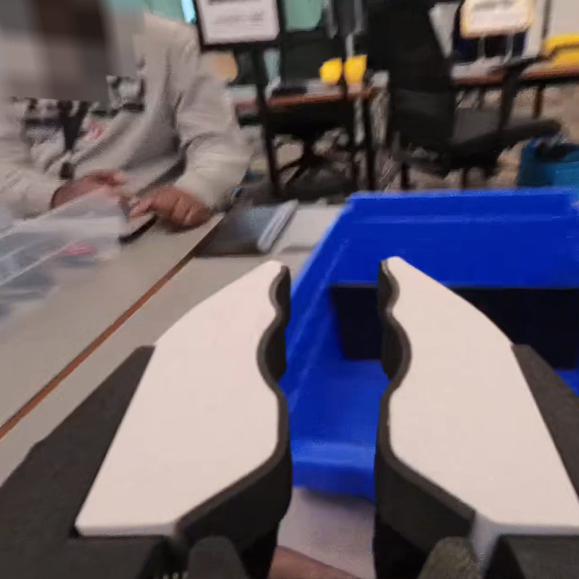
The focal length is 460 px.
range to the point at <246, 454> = 7.2 cm
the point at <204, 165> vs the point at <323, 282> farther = the point at <204, 165>
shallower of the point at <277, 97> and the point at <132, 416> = the point at <132, 416>
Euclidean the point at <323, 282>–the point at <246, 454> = 29.6 cm
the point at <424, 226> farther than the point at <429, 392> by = 36.8 cm
